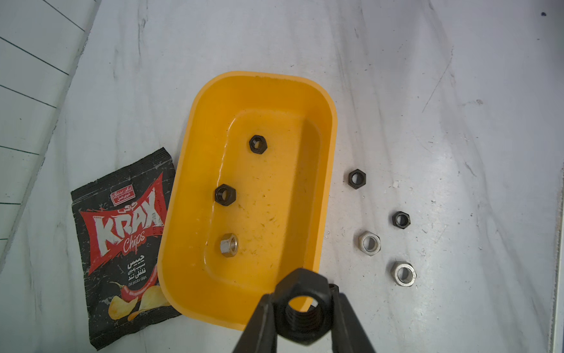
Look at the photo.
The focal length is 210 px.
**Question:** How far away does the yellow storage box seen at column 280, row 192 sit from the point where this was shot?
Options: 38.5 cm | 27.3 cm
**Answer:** 27.3 cm

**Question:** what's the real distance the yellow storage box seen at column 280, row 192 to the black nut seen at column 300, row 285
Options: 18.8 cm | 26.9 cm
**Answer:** 18.8 cm

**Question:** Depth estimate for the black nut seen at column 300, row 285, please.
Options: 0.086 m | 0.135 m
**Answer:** 0.086 m

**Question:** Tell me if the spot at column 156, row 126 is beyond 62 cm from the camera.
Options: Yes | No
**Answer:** No

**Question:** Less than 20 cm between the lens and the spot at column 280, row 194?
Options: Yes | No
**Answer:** No

